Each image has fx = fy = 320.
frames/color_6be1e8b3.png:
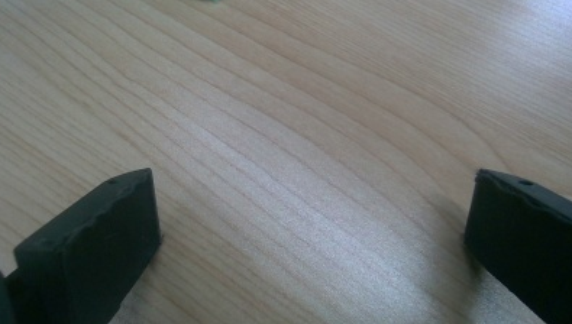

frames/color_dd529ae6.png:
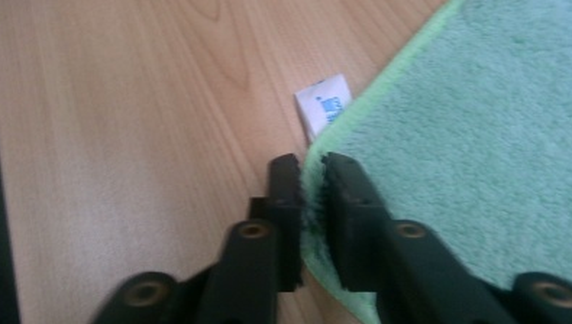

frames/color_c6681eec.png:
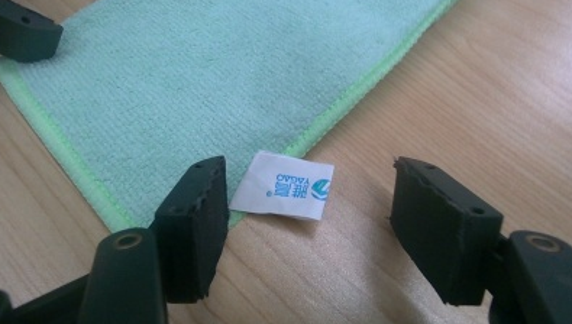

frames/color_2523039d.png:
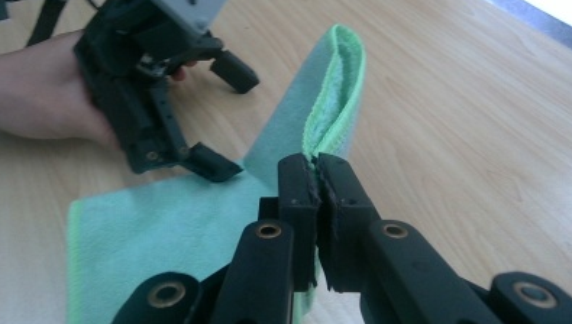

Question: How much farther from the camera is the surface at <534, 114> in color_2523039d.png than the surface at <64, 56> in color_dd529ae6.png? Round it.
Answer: 15 centimetres

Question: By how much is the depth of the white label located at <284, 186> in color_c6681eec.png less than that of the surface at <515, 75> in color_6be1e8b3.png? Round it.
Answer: 3 centimetres

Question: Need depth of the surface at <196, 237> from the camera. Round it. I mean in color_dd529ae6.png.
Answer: roughly 11 centimetres

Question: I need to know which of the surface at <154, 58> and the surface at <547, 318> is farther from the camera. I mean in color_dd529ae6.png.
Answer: the surface at <154, 58>

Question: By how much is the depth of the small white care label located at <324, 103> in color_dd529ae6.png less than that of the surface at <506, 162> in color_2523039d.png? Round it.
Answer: 13 centimetres

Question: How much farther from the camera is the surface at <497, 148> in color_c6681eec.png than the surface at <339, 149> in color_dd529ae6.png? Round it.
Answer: 2 centimetres

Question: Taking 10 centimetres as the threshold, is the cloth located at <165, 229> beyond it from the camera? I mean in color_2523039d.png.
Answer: yes

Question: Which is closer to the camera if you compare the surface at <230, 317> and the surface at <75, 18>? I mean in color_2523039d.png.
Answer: the surface at <230, 317>

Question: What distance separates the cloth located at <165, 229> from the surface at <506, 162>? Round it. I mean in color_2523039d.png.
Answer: roughly 27 centimetres

